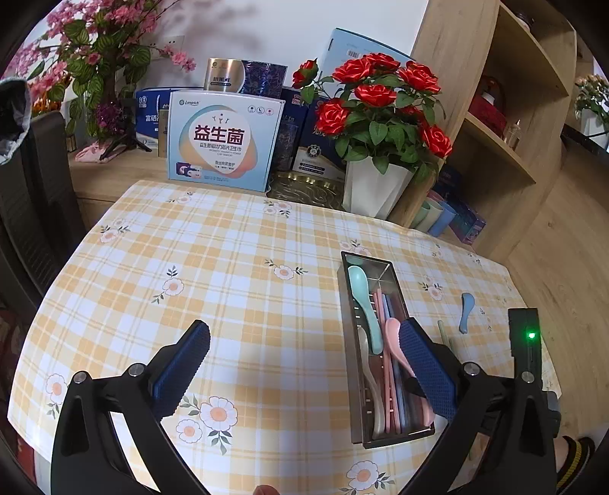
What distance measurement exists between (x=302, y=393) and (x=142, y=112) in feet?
2.912

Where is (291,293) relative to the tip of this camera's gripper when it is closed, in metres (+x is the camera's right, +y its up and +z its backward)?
(-0.016, -0.024, -0.204)

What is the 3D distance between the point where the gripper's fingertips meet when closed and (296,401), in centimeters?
15.7

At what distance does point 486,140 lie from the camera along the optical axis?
460mm

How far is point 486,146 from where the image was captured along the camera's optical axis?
58.4cm

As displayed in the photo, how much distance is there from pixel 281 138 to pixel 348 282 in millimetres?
475

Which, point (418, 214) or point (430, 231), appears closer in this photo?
point (418, 214)

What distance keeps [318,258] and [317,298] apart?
8.9 cm

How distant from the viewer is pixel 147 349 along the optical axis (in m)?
0.210

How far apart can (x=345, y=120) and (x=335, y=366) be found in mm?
403

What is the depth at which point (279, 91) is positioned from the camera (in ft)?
1.644

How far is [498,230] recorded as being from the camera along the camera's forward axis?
1.982ft

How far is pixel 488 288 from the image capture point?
0.507 metres

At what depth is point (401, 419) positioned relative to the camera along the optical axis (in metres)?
0.208

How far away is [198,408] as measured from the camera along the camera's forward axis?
18.4cm

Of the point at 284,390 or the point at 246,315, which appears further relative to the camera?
the point at 246,315

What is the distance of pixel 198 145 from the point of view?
1.577 ft

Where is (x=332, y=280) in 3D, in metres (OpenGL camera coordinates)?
(0.049, -0.044, -0.377)

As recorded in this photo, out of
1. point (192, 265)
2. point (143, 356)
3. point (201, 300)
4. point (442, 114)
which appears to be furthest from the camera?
point (442, 114)

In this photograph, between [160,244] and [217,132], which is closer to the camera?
[160,244]

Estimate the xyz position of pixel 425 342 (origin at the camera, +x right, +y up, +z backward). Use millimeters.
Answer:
(52, -38, -85)

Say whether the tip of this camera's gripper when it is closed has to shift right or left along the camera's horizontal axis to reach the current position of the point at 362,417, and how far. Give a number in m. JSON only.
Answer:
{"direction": "right", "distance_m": 0.060}

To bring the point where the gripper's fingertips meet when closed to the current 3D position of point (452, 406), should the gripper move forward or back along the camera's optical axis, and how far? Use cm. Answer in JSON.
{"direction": "back", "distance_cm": 7.6}

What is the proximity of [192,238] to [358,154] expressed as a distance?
35.0 centimetres

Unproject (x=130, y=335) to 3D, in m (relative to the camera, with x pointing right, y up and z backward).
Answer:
(-0.207, -0.099, -0.213)

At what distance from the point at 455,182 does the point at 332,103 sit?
65.8cm

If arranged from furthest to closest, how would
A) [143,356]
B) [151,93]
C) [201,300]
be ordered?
[151,93] → [201,300] → [143,356]
